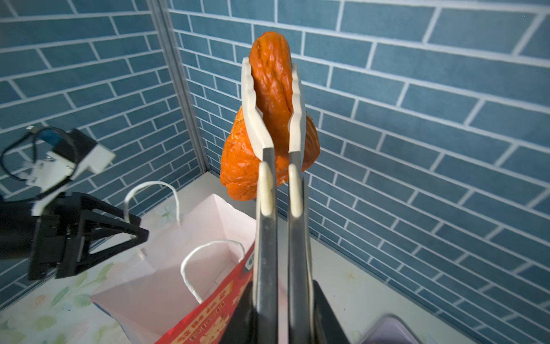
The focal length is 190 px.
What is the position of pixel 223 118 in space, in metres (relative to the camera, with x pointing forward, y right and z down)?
(0.620, -0.180, -0.184)

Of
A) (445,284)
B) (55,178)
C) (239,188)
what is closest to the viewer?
(239,188)

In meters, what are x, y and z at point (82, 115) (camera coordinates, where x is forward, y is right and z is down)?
(0.491, -0.502, -0.153)

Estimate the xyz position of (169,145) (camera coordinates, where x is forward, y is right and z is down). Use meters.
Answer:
(0.703, -0.401, -0.117)

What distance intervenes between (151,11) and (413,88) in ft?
2.16

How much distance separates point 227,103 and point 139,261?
0.43 metres

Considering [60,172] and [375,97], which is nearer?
[60,172]

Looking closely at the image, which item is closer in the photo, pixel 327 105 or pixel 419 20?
pixel 419 20

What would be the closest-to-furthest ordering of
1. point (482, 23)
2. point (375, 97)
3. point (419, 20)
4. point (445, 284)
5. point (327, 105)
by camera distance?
point (482, 23)
point (419, 20)
point (375, 97)
point (327, 105)
point (445, 284)

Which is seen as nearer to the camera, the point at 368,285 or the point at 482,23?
the point at 482,23

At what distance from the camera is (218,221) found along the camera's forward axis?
40.8cm

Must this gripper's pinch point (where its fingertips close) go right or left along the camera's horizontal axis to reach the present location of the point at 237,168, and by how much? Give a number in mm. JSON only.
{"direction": "left", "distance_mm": 33}

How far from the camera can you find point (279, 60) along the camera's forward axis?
0.426 feet

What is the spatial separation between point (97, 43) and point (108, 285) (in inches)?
20.87

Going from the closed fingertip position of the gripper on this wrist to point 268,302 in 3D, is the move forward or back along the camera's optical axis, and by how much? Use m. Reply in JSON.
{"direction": "back", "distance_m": 0.028}

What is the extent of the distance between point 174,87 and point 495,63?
749 millimetres

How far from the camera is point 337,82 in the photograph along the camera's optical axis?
355mm

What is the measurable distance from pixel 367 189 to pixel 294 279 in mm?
407

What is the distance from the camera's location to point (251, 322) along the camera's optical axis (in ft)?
0.21

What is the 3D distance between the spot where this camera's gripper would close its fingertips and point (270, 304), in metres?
0.03

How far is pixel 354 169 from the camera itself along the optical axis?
42.4cm

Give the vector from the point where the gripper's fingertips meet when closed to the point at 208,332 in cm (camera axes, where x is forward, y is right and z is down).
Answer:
(17.3, -9.7, 14.7)

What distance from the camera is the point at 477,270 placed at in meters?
0.38

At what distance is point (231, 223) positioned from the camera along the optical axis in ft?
1.30

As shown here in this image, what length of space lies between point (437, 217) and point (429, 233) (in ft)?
0.15

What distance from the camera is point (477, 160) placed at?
0.29m

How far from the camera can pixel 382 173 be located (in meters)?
0.39
